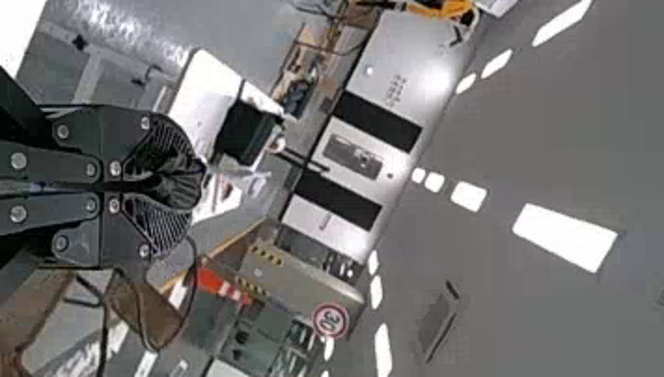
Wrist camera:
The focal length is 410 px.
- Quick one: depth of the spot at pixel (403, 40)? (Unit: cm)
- 998.8 cm, roughly.
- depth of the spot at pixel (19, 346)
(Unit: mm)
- About 1383 mm.
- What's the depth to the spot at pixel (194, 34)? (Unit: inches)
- 94.1 in from the camera.
